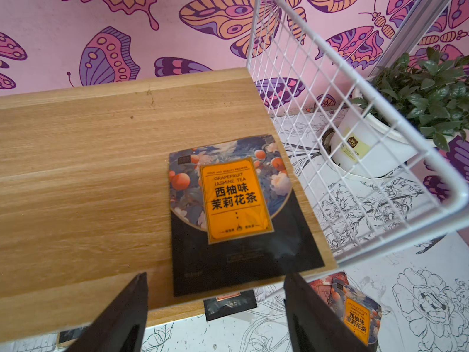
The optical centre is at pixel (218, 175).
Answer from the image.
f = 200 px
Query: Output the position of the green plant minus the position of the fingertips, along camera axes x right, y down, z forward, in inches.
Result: (12.6, -6.5, 8.0)
